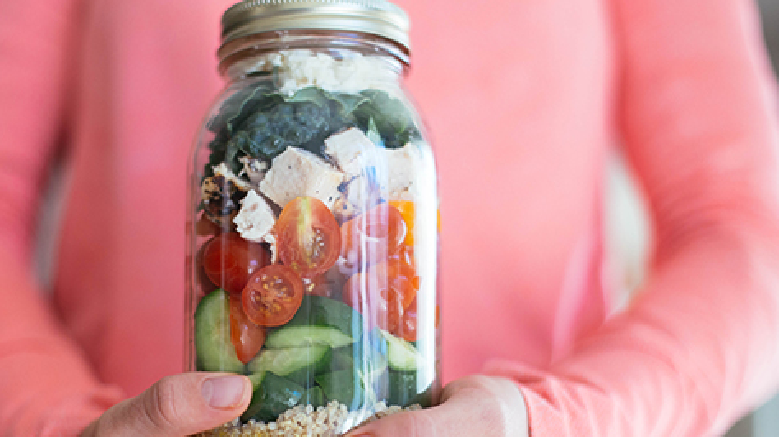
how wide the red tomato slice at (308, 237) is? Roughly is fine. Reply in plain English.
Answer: The red tomato slice at (308, 237): about 1 inch.
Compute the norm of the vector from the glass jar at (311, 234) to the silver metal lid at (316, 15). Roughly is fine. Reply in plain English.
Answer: About 3 inches, straight-line.
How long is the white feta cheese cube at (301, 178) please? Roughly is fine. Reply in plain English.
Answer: Estimated 1 inch.
